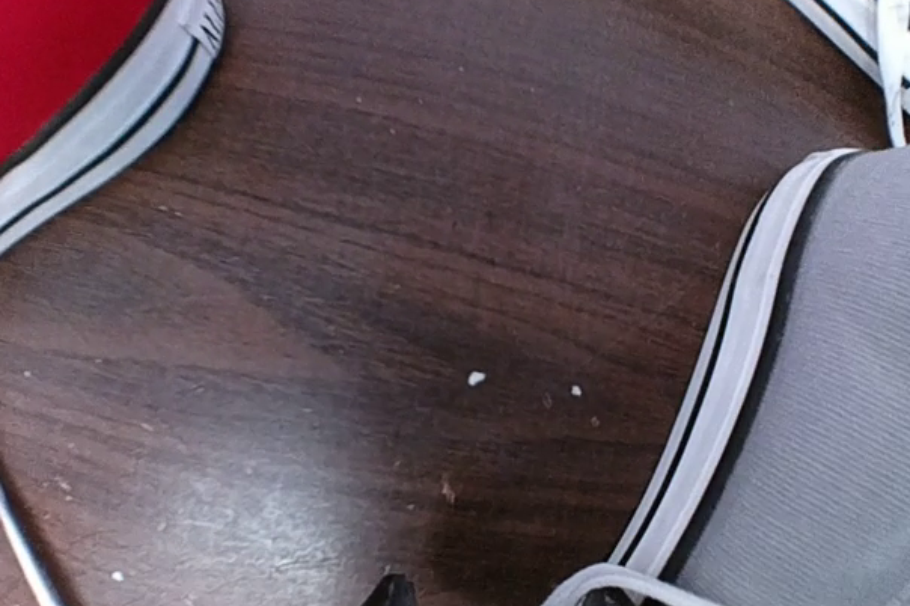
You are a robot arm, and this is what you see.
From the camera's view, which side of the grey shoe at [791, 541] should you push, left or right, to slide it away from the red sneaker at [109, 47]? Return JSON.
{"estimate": "left"}
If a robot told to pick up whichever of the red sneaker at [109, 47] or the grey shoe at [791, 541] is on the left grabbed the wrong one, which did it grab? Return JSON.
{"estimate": "the grey shoe"}
